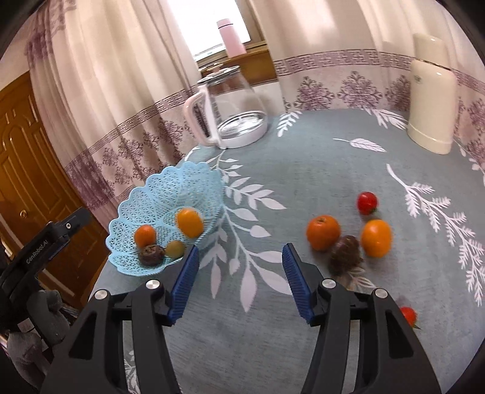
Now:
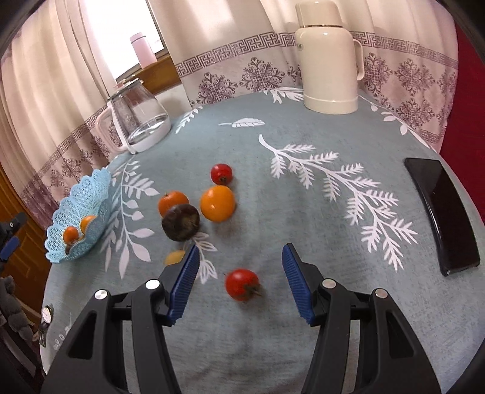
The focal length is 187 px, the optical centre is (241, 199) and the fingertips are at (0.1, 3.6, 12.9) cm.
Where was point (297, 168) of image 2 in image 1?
[427, 209]
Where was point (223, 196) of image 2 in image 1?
[387, 232]
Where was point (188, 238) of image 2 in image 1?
[343, 272]
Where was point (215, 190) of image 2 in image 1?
[378, 225]
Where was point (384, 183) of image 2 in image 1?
[477, 234]
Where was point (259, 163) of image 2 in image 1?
[395, 197]
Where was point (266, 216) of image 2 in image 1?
[411, 256]
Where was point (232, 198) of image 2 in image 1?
[391, 235]
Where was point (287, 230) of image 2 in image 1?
[428, 270]
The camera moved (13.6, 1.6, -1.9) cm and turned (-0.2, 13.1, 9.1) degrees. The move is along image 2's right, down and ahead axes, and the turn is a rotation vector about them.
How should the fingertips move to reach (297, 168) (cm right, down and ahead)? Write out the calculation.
Same point in image 1: (427, 209)
Lens distortion: too large to triangulate
Depth by eye ≈ 22.8 cm
Right of the camera ≈ 7.2 cm
Down from the camera ≈ -4.0 cm
From the fingertips = (right, down, depth) - fingertips = (7.2, -4.0, 22.8) - (0.1, 3.6, 12.9) = (7.1, -7.6, 9.9) cm
Between the fingers? no
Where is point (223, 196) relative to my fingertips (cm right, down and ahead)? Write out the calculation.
Same point in image 1: (387, 232)
Lens distortion: too large to triangulate
Depth by eye ≈ 19.6 cm
Right of the camera = (x - centre x) × depth / focal length = (223 - 241) × 19.6 / 187 = -1.9 cm
Down from the camera = (y - centre y) × depth / focal length = (196 - 199) × 19.6 / 187 = -0.3 cm
From the fingertips = (right, down, depth) - fingertips = (-1.9, -0.3, 19.6) - (0.1, 3.6, 12.9) = (-2.0, -3.9, 6.7) cm
Between the fingers? no
